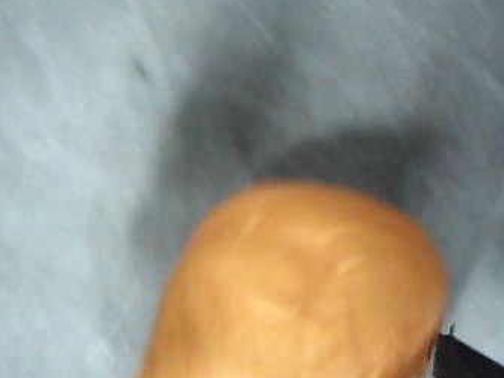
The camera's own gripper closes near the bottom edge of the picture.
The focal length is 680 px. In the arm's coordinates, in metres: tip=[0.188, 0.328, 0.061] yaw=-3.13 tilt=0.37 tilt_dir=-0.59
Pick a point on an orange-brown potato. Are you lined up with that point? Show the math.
Orange-brown potato: pixel (282, 369)
Going straight down, the gripper lands at: (209, 361)
Gap right in the picture ≈ 0.015 m
Gap up in the picture ≈ 0.005 m
Picture right, in the arm's axes = (cos(yaw), sin(yaw)) = (cos(-3.13), sin(-3.13)) = (-1.000, -0.012)
Picture up, in the arm's axes = (-sin(yaw), cos(yaw)) = (0.012, -1.000)
Move = gap right * picture right + gap up * picture up = 0.015 * (-1.000, -0.012) + 0.005 * (0.012, -1.000) = (-0.015, -0.005) m
New position = tip + move = (0.188, 0.328) + (-0.015, -0.005) = (0.173, 0.323) m
Distance to move = sqrt((-0.015)^2 + (-0.005)^2) = 0.016 m
Lined up (within 0.02 m)? 0.016 < 0.02, so yes
